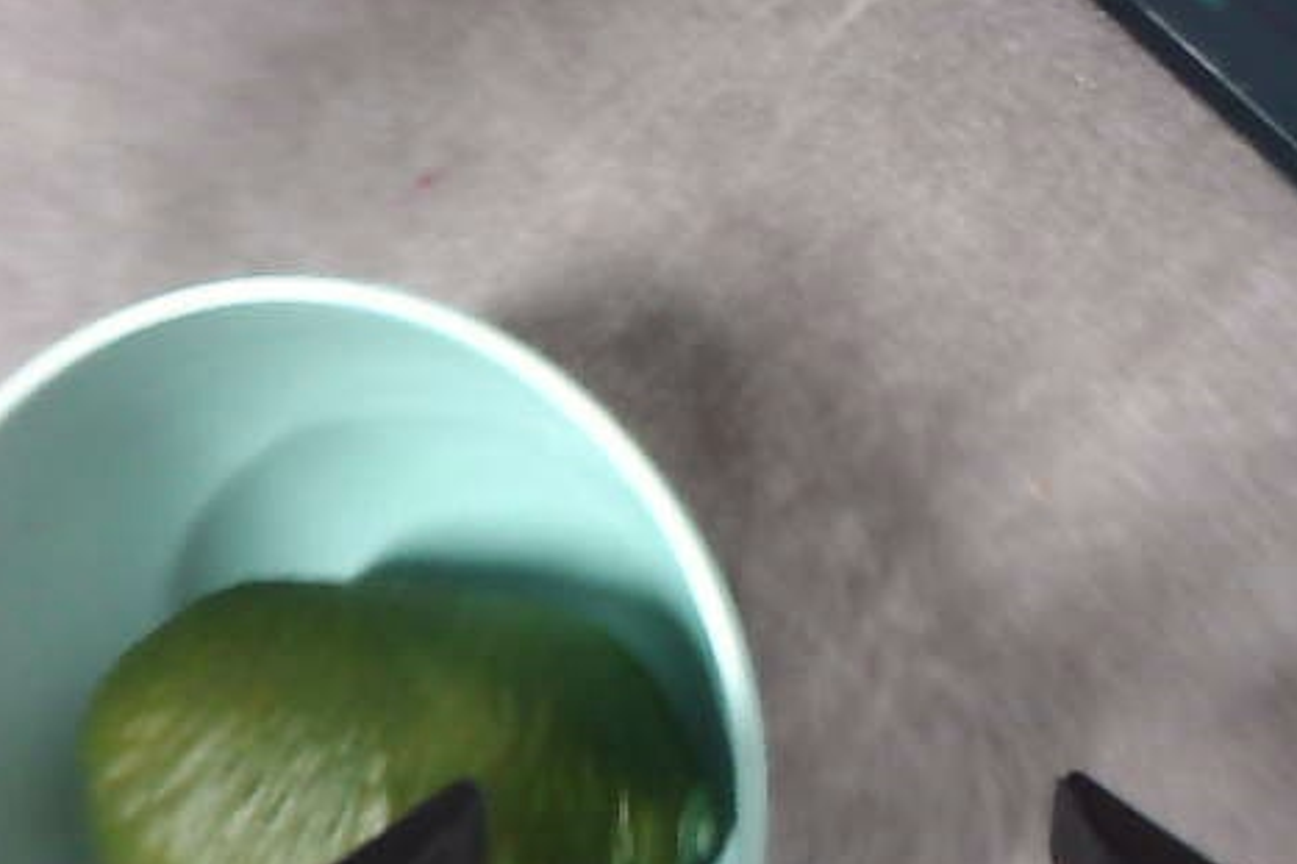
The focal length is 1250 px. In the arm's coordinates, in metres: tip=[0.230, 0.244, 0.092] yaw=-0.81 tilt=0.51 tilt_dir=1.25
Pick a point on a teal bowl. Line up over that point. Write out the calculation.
Teal bowl: pixel (262, 426)
Going straight down, the gripper lands at: (877, 748)
Gap right in the image ~ -0.084 m
Gap up in the image ~ 0.045 m
Image right, in the arm's axes = (cos(yaw), sin(yaw)) = (cos(-0.81), sin(-0.81)) = (0.689, -0.724)
Image up, in the arm's axes = (-sin(yaw), cos(yaw)) = (0.724, 0.689)
Move = gap right * image right + gap up * image up = -0.084 * (0.689, -0.724) + 0.045 * (0.724, 0.689) = (-0.025, 0.092) m
Target = tip + move = (0.230, 0.244) + (-0.025, 0.092) = (0.205, 0.336) m
Length of the move = sqrt((-0.025)**2 + 0.092**2) = 0.095 m
Already lined up (within 0.02 m)? 0.095 >= 0.02, so no
